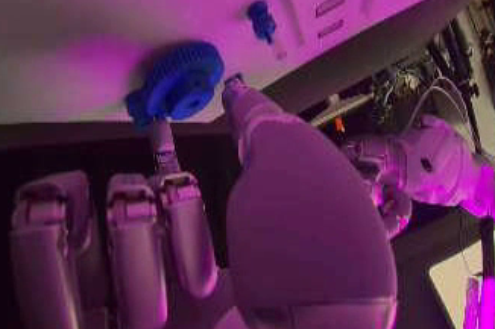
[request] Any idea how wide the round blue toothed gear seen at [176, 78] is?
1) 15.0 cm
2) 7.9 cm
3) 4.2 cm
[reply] 3) 4.2 cm
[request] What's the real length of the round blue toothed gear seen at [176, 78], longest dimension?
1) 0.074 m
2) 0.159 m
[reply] 1) 0.074 m
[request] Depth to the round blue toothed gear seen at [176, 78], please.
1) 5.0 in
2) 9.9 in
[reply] 1) 5.0 in
